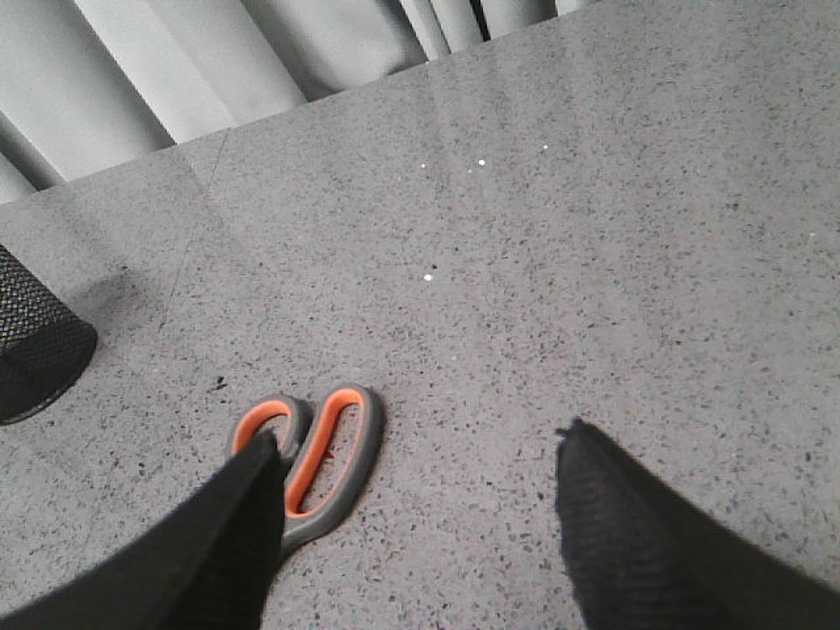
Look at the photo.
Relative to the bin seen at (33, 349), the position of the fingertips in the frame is lower.
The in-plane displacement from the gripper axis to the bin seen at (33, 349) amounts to 9.2 inches left and 3.7 inches down.
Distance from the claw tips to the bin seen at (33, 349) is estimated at 14.4 inches.
